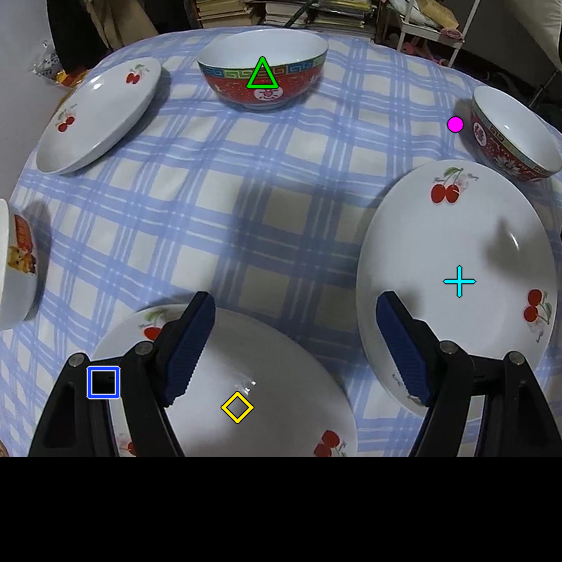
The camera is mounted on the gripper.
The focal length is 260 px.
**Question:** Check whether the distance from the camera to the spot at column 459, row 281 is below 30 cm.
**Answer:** yep

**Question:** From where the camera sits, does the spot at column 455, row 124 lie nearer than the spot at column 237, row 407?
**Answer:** nope

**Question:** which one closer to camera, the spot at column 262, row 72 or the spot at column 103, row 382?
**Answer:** spot at column 103, row 382

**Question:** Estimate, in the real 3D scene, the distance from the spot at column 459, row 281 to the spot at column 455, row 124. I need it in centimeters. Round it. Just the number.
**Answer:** 16

